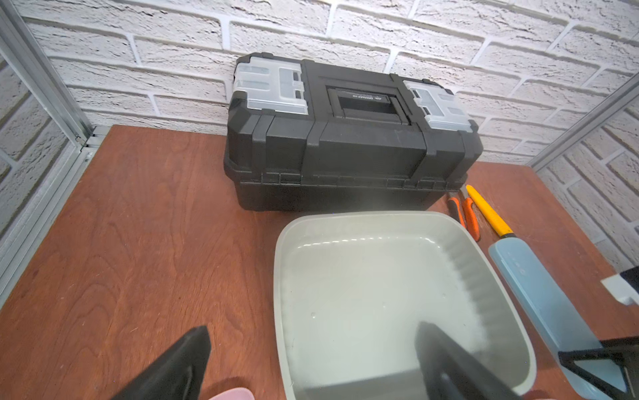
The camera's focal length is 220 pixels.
> Estimate depth: point (276,161). Roughly is fine. Answer in a sentence.
The distance from the camera to point (276,161) is 32cm.
> Say the depth of point (365,311). Roughly is fine. Answer in a sentence.
Measured from the camera, point (365,311) is 35cm away.
> How much further away from here is point (580,185) than point (266,227)? Roughly is fine. Answer in a sentence.
The additional distance from the camera to point (580,185), beyond point (266,227), is 21cm.
> What's the as-the-crow-flies distance from point (476,117) to point (580,185)? Roughly is fine. Answer in a sentence.
Point (580,185) lies at a distance from point (476,117) of about 36cm.
